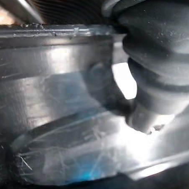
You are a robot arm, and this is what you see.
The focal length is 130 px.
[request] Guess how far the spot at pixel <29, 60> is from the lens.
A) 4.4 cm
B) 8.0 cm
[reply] B
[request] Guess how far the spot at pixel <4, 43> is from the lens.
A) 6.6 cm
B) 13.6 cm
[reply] A
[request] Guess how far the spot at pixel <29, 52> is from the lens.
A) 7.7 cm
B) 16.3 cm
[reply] A
